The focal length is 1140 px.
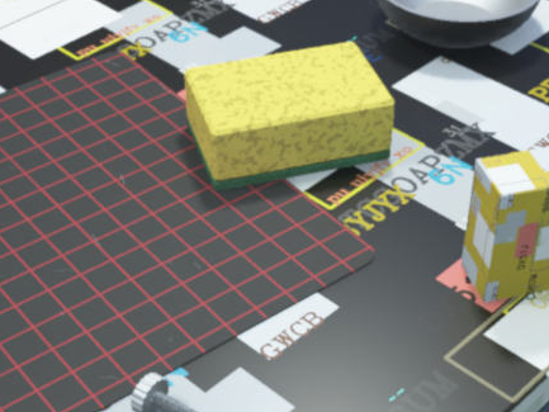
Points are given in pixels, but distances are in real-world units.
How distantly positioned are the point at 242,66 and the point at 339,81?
0.056 m

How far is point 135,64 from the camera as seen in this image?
724 mm

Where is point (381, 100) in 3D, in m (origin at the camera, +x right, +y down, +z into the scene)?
(0.058, -0.057, 0.620)

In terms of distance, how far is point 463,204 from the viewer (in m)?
0.616

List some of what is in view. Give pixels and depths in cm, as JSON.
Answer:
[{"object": "bolt", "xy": [159, 399], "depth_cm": 49.2}, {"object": "sponge", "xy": [288, 114], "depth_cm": 61.0}]

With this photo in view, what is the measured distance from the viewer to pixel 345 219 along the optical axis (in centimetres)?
60.6

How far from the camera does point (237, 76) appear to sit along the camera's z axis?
0.639m

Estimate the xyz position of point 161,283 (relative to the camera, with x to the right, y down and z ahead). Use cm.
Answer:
(-5.6, 3.9, 56.6)

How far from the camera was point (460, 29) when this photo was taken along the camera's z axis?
27.57 inches

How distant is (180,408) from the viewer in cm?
48.8

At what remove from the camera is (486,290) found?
55.1 centimetres

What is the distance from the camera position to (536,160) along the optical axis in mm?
534
